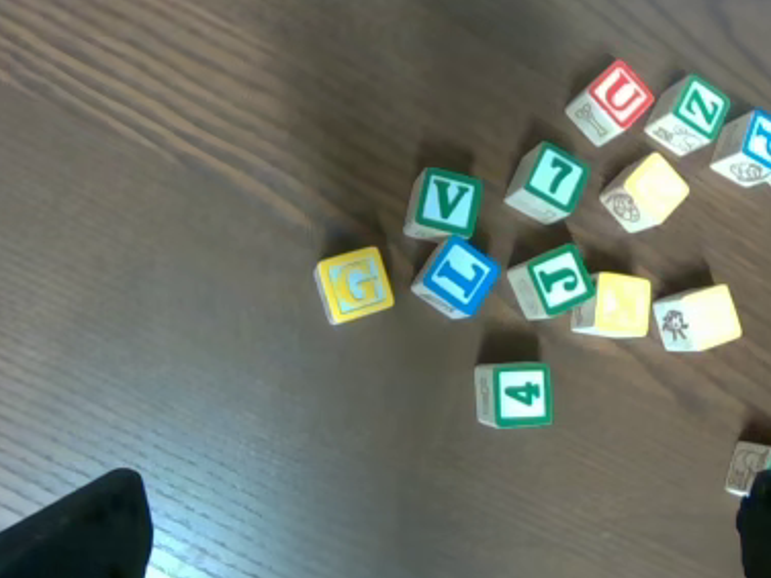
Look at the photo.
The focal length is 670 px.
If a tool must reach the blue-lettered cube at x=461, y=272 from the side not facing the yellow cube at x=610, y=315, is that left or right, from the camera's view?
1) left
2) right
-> 1
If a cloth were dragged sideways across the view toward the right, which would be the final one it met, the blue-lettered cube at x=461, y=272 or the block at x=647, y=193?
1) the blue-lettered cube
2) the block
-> 2
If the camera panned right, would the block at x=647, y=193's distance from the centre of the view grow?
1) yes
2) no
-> 2
